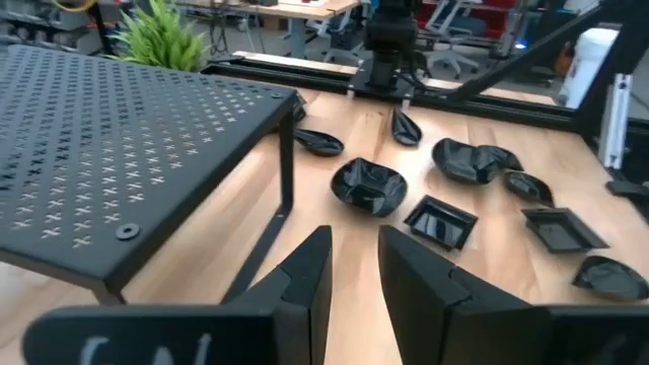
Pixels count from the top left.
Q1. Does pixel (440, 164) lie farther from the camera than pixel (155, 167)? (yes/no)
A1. yes

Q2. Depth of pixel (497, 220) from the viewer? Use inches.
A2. 14.8 in

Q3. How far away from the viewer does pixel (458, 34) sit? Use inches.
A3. 145.5 in

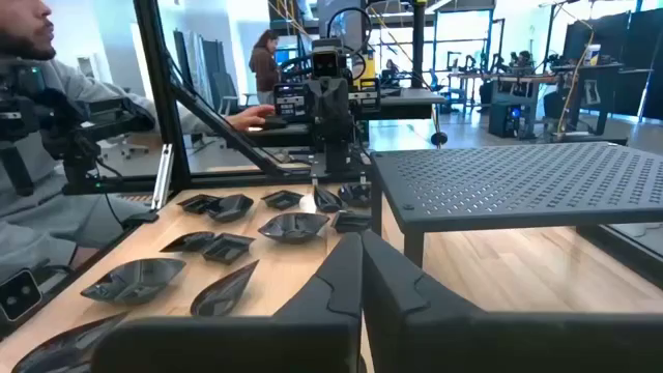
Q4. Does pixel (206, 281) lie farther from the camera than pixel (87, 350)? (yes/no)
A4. yes

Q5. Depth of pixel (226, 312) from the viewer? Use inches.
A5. 14.1 in

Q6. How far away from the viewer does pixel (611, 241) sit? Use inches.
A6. 17.8 in

